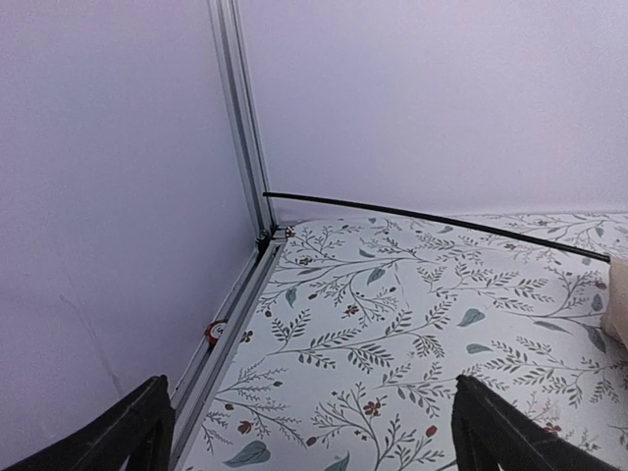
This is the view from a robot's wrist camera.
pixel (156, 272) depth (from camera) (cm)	29
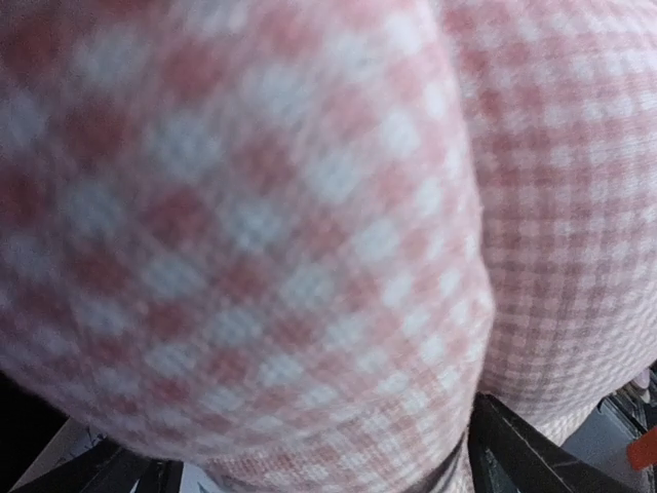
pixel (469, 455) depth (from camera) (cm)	9
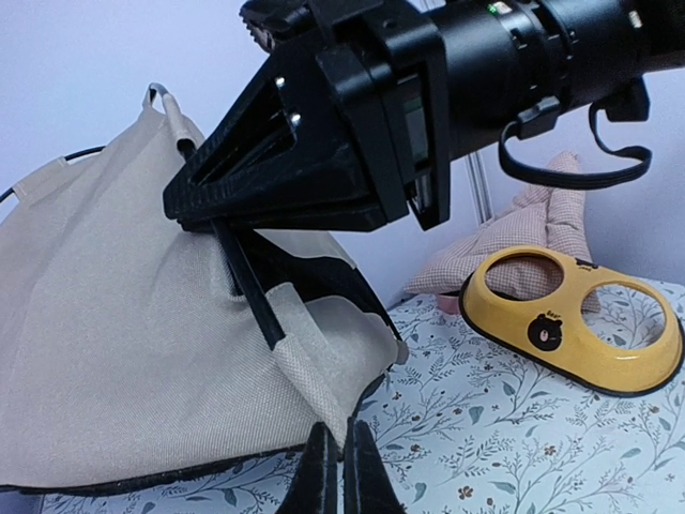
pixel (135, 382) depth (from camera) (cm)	12
